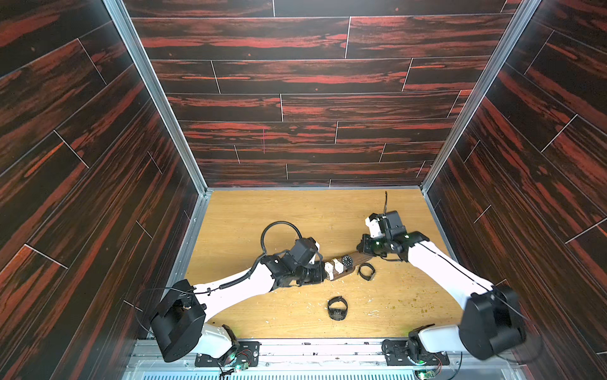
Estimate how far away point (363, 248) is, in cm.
75.8
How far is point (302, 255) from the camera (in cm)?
61.6
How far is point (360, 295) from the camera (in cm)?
87.8
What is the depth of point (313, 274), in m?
0.705
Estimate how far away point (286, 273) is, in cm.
58.4
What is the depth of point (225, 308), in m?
0.490
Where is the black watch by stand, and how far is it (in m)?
(359, 272), 0.923 m
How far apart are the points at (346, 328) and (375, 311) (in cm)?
12.4
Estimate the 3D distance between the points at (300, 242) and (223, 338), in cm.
32.1
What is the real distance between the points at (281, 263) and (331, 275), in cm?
30.4
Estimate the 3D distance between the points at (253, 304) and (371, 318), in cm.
43.1
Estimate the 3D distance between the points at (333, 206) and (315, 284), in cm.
51.9
